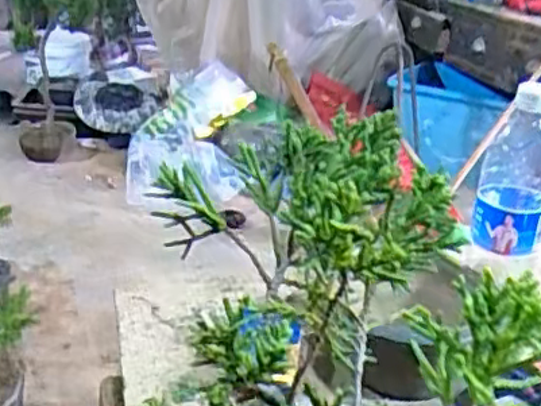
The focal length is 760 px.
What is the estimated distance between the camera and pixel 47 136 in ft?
9.181

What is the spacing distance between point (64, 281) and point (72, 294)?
6.8 centimetres

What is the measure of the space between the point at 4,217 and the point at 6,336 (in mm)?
467

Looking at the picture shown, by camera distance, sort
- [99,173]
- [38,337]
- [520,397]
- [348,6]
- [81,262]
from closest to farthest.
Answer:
[520,397], [38,337], [81,262], [348,6], [99,173]

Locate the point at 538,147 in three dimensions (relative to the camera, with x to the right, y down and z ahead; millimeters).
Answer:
(229, -47, 649)

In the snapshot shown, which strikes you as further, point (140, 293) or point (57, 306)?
point (57, 306)

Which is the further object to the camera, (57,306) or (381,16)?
(381,16)

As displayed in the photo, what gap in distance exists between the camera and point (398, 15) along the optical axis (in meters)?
2.645

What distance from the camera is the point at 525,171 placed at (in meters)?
0.662

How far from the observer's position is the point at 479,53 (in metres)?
2.491

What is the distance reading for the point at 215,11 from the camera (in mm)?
2812

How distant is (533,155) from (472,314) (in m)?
0.160

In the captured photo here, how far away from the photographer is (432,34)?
8.486ft

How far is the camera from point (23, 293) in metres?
1.667

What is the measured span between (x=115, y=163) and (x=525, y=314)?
212.9 cm

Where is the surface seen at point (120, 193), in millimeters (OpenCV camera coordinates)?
(-506, -32, 2580)

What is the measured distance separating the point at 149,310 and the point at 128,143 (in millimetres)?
2147

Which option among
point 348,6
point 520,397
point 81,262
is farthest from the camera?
point 348,6

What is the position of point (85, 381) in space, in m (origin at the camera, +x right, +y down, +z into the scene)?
(-0.393, 0.379, 1.609)

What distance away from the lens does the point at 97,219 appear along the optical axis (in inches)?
93.43

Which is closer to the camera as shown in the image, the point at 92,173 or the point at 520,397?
the point at 520,397

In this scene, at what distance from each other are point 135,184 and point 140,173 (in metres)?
0.048

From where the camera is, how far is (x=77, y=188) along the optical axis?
9.155ft
